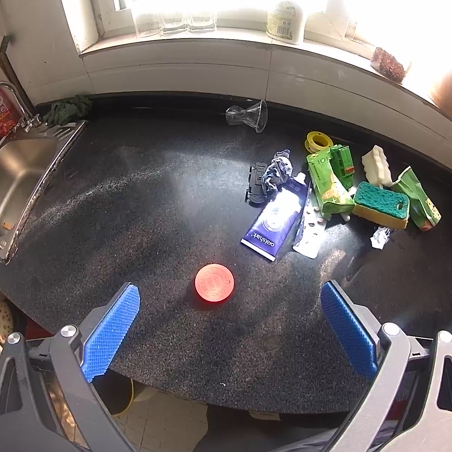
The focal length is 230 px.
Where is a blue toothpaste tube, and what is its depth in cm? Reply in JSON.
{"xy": [266, 236], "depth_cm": 32.1}
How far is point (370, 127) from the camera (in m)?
0.395
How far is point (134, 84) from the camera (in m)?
0.431
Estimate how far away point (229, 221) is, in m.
0.339
